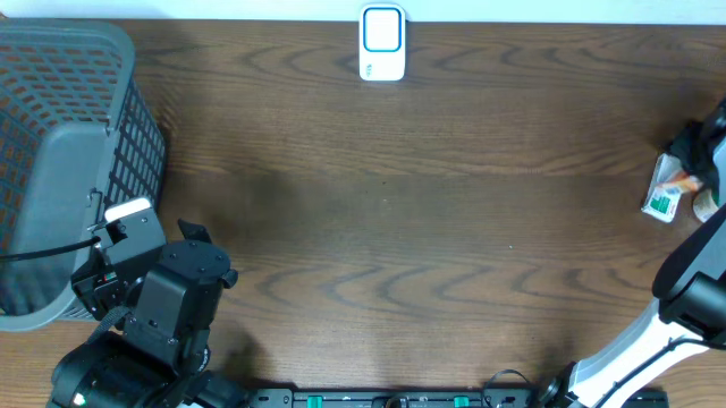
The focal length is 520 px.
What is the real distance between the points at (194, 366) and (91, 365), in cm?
9.5
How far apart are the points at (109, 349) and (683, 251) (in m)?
0.56
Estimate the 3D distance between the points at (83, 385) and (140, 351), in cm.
5.3
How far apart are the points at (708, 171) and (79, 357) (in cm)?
85.2
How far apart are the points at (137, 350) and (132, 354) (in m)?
0.008
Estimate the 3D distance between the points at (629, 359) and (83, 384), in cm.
56.2
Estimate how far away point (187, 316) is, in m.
0.43
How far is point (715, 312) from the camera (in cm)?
51.0
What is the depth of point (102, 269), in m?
0.52
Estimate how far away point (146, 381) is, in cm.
39.7
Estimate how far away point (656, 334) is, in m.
0.56
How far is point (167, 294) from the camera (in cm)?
40.6
